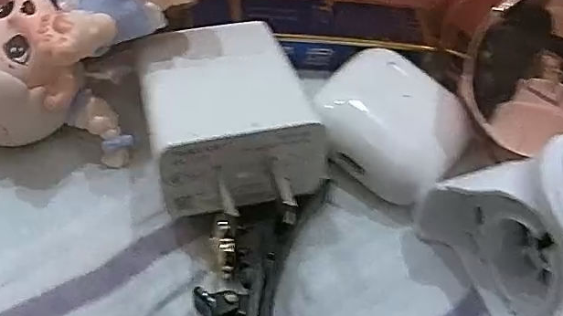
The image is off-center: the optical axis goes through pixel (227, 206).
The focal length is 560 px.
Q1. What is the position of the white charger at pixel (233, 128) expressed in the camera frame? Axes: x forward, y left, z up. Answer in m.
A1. 0.130, -0.004, 0.016

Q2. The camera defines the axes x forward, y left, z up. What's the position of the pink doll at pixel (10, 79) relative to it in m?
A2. 0.128, 0.050, 0.028

